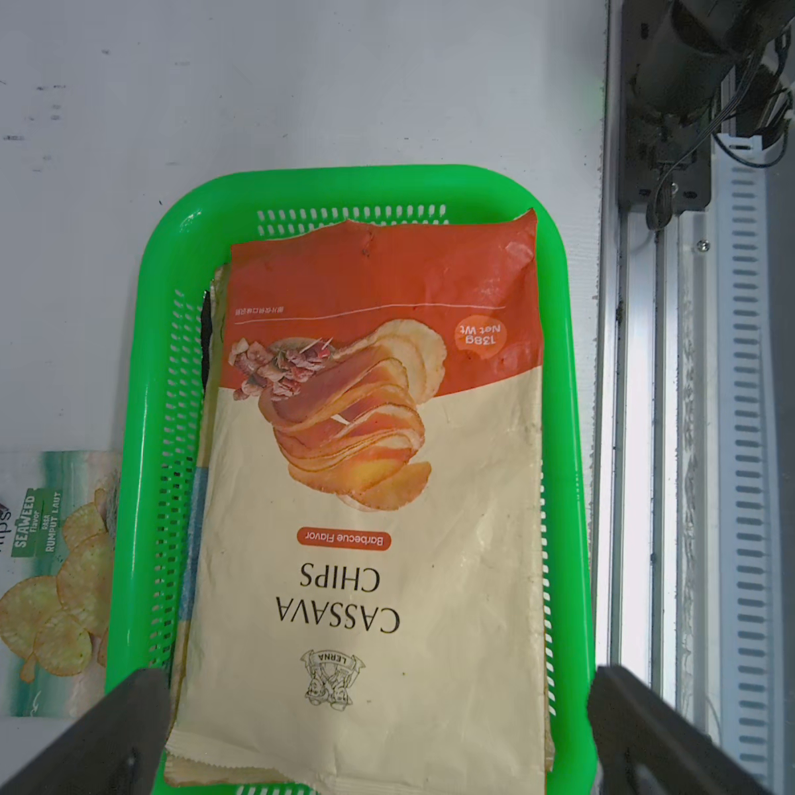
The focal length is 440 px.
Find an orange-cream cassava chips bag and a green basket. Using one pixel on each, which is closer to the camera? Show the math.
Orange-cream cassava chips bag: pixel (364, 650), depth: about 25.0 cm
Green basket: pixel (262, 205), depth: about 30.2 cm
Comparison: 25.0 < 30.2
Closer to the camera: orange-cream cassava chips bag
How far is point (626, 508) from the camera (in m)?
0.34
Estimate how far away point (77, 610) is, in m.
0.35
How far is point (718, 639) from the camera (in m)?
0.32
